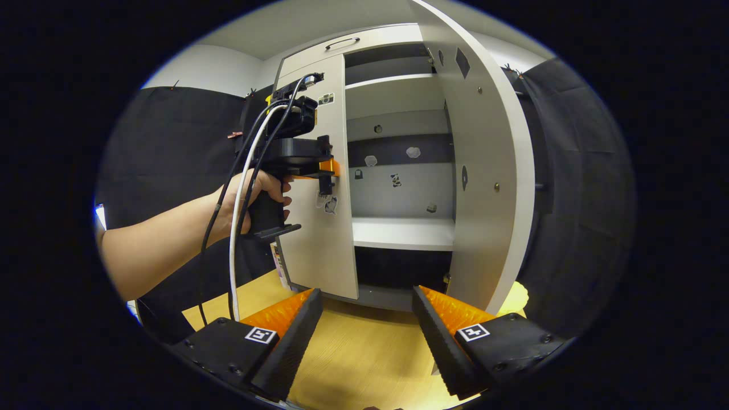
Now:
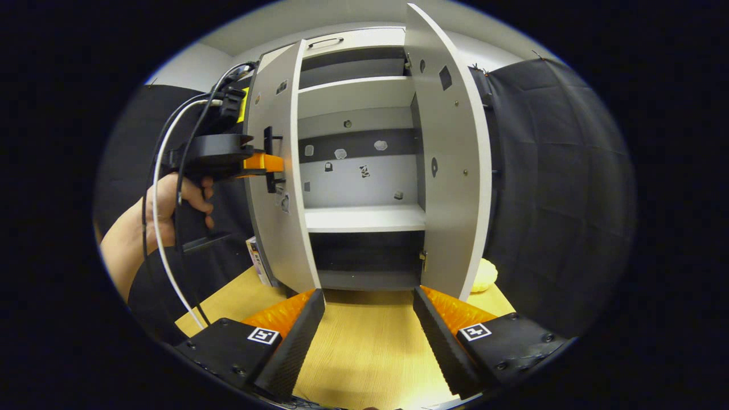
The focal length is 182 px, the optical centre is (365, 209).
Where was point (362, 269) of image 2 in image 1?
[383, 285]
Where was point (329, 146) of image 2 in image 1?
[359, 152]
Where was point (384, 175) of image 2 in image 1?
[416, 185]
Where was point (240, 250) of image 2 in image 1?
[268, 251]
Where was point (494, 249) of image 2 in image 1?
[530, 273]
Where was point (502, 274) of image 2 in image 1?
[533, 299]
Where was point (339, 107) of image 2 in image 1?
[368, 111]
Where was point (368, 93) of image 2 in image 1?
[396, 95]
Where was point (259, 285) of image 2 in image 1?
[278, 288]
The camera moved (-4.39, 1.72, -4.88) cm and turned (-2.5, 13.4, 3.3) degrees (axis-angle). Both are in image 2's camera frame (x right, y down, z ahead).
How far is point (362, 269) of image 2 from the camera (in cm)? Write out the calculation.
Same point in image 1: (383, 285)
Lens distortion: too large to triangulate
Estimated depth ≈ 59.4 cm
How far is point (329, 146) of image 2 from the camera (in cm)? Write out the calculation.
Same point in image 1: (359, 152)
Lens distortion: too large to triangulate
Estimated depth ≈ 66.1 cm
